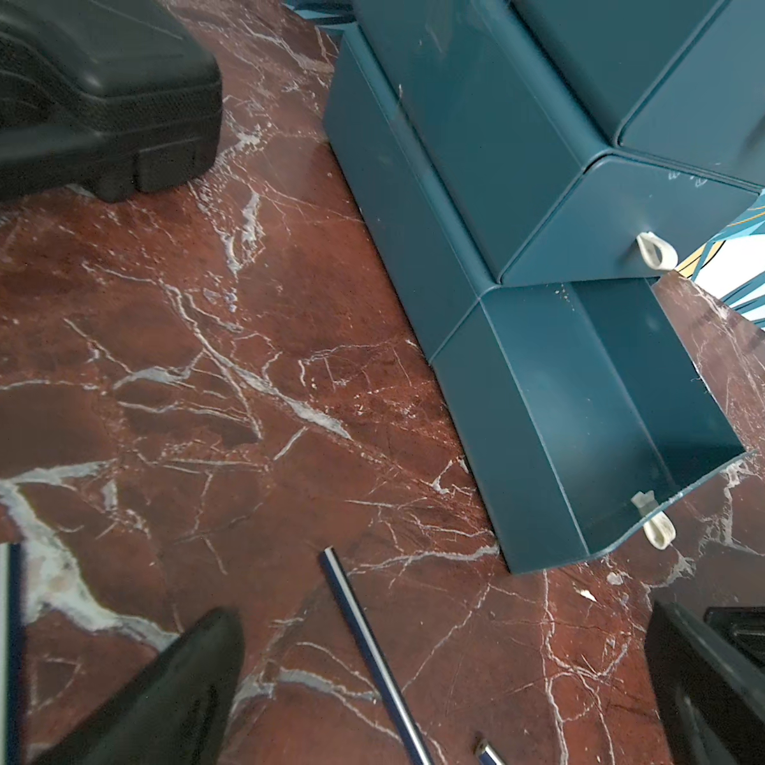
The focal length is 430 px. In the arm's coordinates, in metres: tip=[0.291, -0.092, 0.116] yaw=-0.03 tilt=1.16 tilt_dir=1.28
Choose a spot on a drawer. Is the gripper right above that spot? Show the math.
Drawer: at (676, 72)
Spot straight below the gripper: (306, 658)
Error right in the image ≈ 0.042 m
Error up in the image ≈ 0.143 m
Image right, in the arm's axes = (cos(yaw), sin(yaw)) = (cos(-0.03), sin(-0.03)) = (1.000, -0.030)
Image up, in the arm's axes = (-sin(yaw), cos(yaw)) = (0.030, 1.000)
Move = error right * image right + error up * image up = 0.042 * (1.000, -0.030) + 0.143 * (0.030, 1.000) = (0.046, 0.142) m
New position = tip + move = (0.291, -0.092) + (0.046, 0.142) = (0.337, 0.050) m
Length of the move = sqrt(0.046^2 + 0.142^2) = 0.149 m
Lined up (within 0.02 m)? 0.149 >= 0.02, so no
